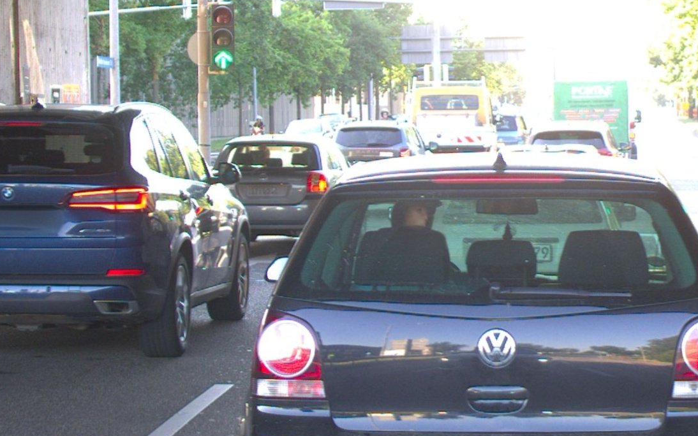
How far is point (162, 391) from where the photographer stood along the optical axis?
1317cm

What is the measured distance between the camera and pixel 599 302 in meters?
6.18

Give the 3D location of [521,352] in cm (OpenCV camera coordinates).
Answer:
(48, 37, 605)

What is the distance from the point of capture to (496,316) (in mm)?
6091

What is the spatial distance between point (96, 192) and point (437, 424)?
8062 mm

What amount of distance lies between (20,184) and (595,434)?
8.44 meters

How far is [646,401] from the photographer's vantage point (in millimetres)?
6028

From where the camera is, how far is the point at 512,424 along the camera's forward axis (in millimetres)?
6079

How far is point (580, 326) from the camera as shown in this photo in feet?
20.0

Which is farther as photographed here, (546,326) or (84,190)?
(84,190)

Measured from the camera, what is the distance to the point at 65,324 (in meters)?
14.1

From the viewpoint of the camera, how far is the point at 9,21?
25574 mm

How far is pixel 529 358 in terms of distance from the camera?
6088mm

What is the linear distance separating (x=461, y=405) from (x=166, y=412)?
6210mm

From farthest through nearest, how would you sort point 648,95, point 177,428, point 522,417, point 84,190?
point 648,95 > point 84,190 > point 177,428 > point 522,417

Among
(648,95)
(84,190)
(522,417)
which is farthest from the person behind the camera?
(648,95)

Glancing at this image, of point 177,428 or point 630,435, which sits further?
point 177,428

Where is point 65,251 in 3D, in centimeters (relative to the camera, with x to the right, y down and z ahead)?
(-179, 21, 1394)

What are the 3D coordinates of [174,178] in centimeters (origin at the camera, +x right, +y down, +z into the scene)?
(-116, -27, 1463)

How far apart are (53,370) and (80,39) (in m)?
15.1

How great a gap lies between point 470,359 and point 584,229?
1.70 ft

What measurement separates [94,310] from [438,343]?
26.4ft

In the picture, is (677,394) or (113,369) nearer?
(677,394)
